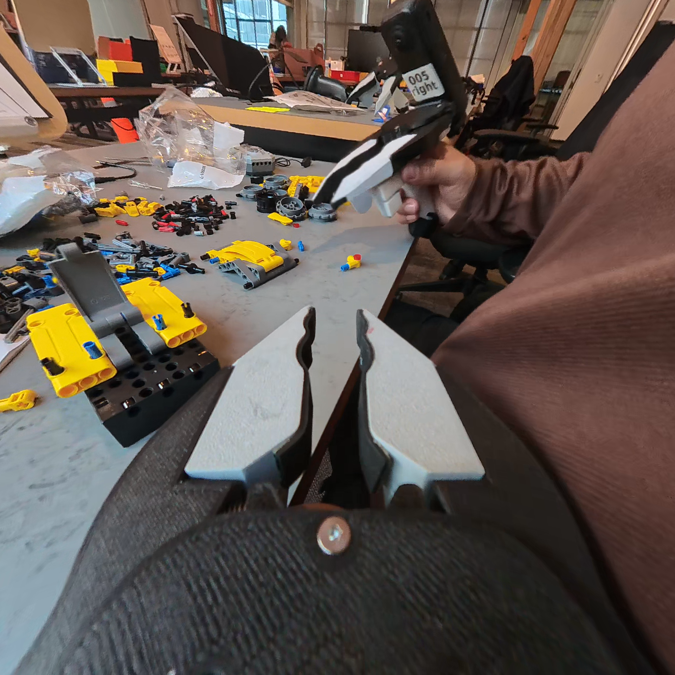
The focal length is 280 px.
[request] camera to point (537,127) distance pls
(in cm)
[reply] The z-distance from the camera to point (537,127) is 230.2 cm.
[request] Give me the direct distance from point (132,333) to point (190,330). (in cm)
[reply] The segment joining point (132,333) and point (190,330) has a length of 3.3 cm.
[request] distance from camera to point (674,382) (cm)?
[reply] Point (674,382) has a depth from the camera of 8.2 cm.
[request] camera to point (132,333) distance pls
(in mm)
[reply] The distance between the lens and point (132,333) is 164 mm.
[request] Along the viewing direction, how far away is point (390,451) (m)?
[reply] Point (390,451) sits 0.068 m from the camera.
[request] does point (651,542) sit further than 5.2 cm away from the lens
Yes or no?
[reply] Yes.
